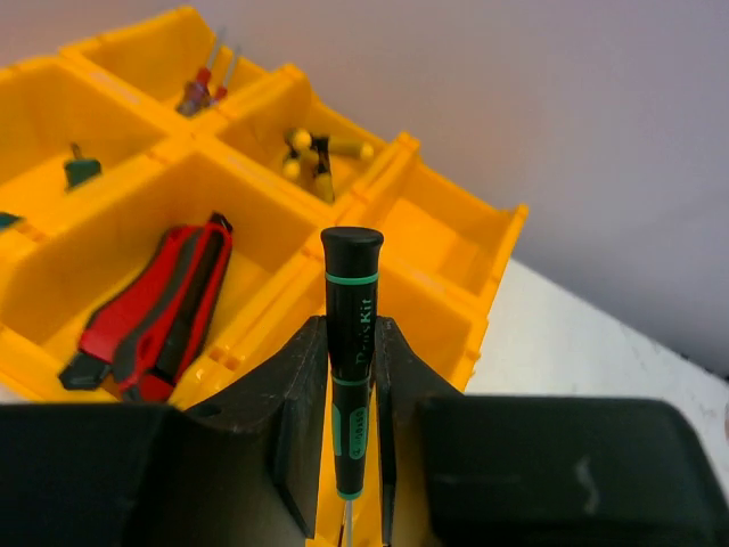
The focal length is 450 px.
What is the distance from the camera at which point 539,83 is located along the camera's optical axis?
37.8 centimetres

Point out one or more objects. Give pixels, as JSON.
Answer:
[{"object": "yellow tray", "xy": [484, 244]}]

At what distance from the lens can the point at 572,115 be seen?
0.384m

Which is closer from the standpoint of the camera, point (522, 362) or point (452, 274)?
point (522, 362)

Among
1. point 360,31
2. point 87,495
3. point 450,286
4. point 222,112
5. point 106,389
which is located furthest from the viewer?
point 360,31

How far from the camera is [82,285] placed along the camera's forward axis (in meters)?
0.269

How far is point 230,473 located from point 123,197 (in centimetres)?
25.4

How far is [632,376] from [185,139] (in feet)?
1.424

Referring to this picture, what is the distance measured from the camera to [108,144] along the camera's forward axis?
0.336 meters

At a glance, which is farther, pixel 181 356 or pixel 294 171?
pixel 294 171

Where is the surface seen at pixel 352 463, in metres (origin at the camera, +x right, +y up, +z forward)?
(-0.005, -0.063, 0.152)

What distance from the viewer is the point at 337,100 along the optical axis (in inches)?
18.10

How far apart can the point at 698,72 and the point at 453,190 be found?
20.5 cm

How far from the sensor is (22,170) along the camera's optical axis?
327 mm

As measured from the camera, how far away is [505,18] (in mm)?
357

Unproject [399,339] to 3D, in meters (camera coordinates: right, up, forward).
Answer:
(0.009, -0.016, 0.122)

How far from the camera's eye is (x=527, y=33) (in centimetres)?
35.7

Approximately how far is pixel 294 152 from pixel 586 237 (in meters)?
0.307
